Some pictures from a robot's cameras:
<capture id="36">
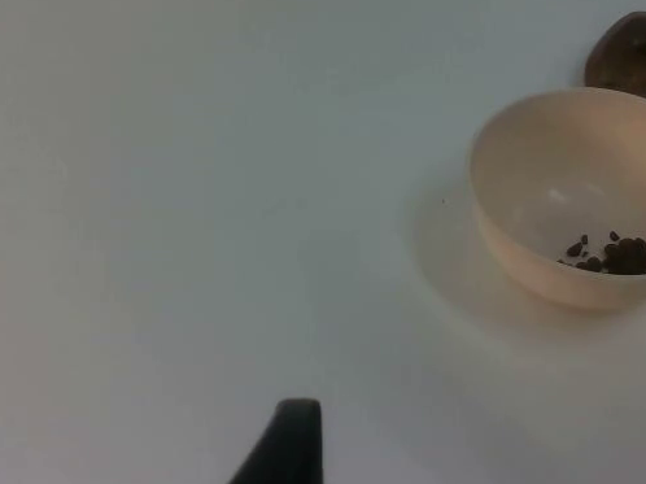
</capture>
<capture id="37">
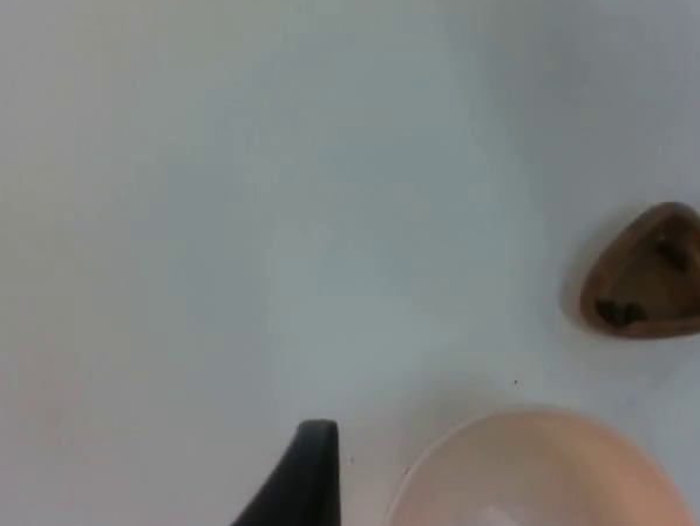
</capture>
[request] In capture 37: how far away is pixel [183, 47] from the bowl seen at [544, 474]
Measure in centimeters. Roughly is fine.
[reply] 30
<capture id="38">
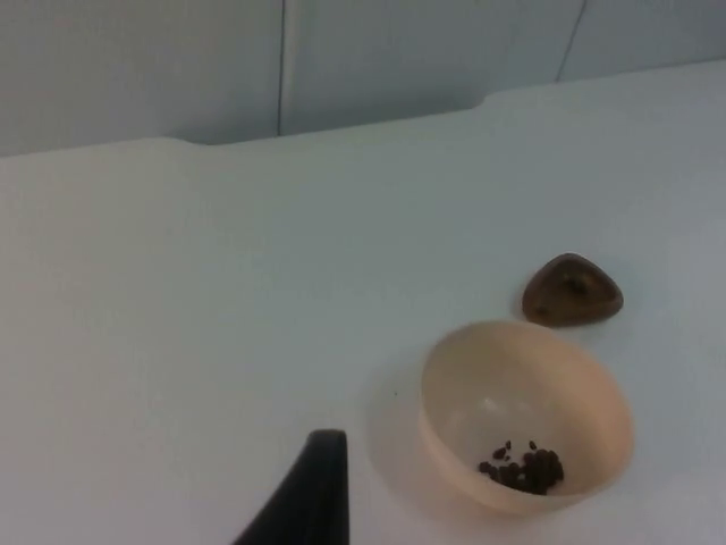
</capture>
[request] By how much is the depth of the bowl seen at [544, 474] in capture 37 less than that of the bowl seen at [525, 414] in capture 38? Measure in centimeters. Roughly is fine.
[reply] 19
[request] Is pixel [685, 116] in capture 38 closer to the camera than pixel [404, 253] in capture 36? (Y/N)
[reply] N.
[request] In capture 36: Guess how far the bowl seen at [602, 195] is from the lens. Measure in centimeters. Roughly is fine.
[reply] 50
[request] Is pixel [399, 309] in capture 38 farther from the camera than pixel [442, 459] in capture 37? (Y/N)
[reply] Y.
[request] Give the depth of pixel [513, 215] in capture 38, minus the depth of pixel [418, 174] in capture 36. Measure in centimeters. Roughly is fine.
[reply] 19
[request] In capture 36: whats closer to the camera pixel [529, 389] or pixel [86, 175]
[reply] pixel [529, 389]
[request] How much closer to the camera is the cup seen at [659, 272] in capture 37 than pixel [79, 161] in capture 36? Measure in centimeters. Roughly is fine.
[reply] 16
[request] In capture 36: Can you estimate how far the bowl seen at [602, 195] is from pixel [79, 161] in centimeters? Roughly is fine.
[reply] 35
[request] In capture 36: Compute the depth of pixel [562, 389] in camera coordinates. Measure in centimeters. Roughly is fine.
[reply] 43
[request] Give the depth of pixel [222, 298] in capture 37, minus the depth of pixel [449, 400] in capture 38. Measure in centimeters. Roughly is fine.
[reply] -15
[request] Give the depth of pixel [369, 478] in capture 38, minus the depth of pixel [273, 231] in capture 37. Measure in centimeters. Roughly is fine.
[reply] 10
